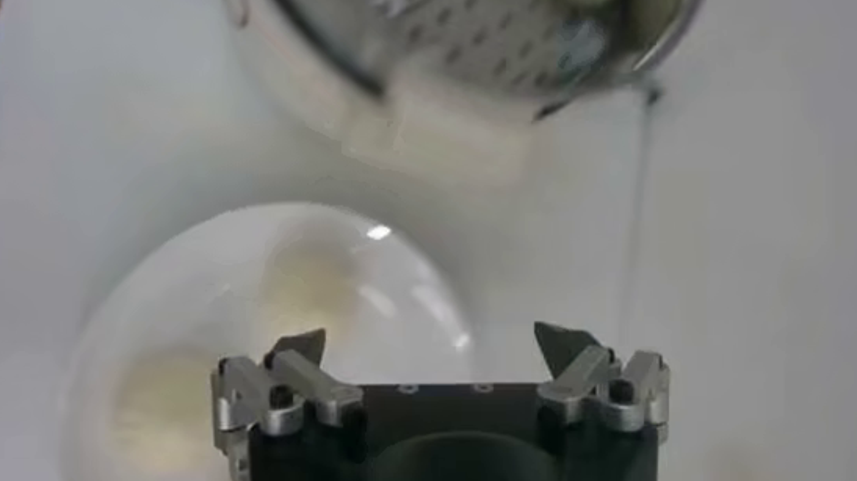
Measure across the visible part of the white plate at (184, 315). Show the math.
Physical span: about 29.1 cm
Edges: (62, 430), (424, 260)
Span in the image = sqrt((424 - 62)^2 + (430 - 260)^2) = 400 px
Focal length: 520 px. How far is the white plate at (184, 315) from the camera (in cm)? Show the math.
Depth = focal length * physical span / span in the image = 520 * 29.1 / 400 = 37.8 cm
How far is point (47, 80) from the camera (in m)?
0.36
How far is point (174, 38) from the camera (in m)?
0.40
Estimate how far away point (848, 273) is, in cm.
52.6
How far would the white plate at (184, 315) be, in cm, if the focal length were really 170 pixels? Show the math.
Depth = focal length * physical span / span in the image = 170 * 29.1 / 400 = 12.4 cm
